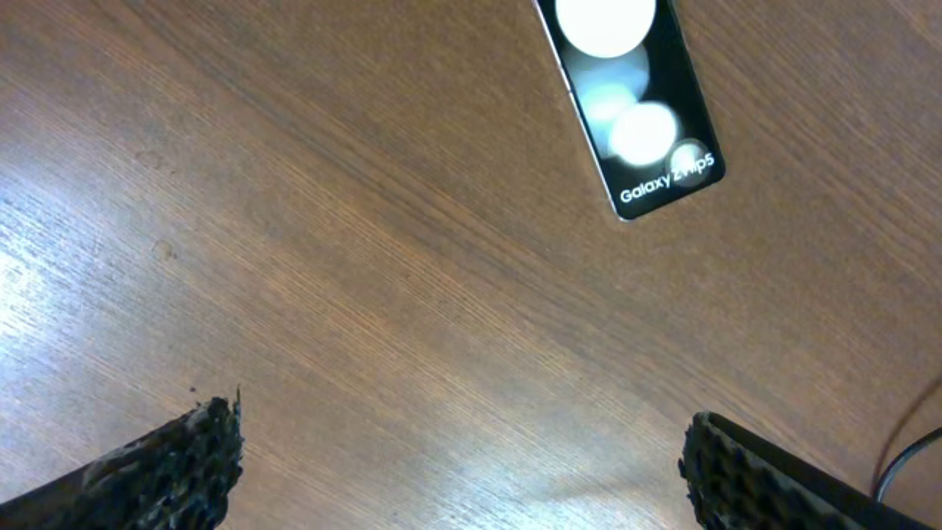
1. Distance between end-effector fingertips and the phone at column 615, row 37, in inches? Digits only.
9.8
